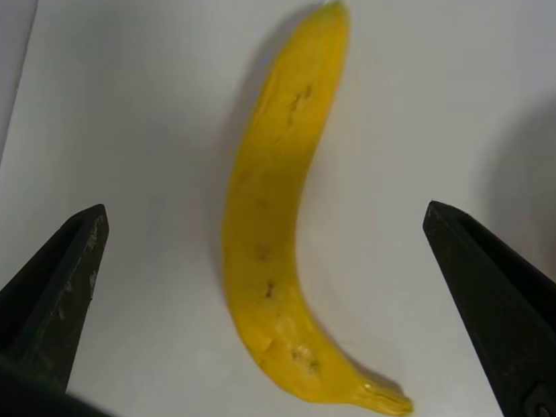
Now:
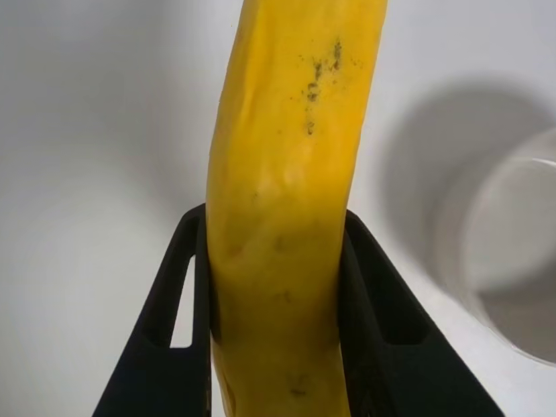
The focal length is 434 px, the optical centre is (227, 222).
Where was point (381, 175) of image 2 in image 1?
[491, 192]
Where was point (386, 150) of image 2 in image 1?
[496, 163]
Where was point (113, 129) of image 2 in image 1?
[179, 139]
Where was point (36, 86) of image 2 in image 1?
[103, 95]
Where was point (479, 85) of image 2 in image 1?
out of view
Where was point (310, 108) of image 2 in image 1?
moved
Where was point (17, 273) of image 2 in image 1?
hidden
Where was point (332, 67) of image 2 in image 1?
moved
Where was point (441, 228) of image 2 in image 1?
out of view
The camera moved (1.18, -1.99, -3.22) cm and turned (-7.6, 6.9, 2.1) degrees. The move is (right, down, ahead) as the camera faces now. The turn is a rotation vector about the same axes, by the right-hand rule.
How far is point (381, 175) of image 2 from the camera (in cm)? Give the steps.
Match in image 1: (491, 192)
Lens distortion: small
Without the rotation = (491, 192) rotated by (7.6, -6.9, -2.1) degrees = (426, 129)
Shift in y = 129 − 175 = -46 px
Pixels from centre = 129 − 222 = -93 px
Depth = (focal length × move down − pixels from centre × move ahead) ÷ shift = (434 × (-1.99) − (-93) × (-3.22)) ÷ (-46) = (-863.66 − 299.46) ÷ (-46) = -1163.12 ÷ (-46) = 25.3 cm
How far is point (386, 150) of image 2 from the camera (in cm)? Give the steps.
Match in image 1: (496, 163)
Lens distortion: small
Without the rotation = (496, 163) rotated by (7.6, -6.9, -2.1) degrees = (431, 100)
Shift in y = 100 − 150 = -50 px
Pixels from centre = 100 − 222 = -122 px
Depth = (focal length × move down − pixels from centre × move ahead) ÷ shift = (434 × (-1.99) − (-122) × (-3.22)) ÷ (-50) = (-863.66 − 392.84) ÷ (-50) = -1256.5 ÷ (-50) = 25.1 cm
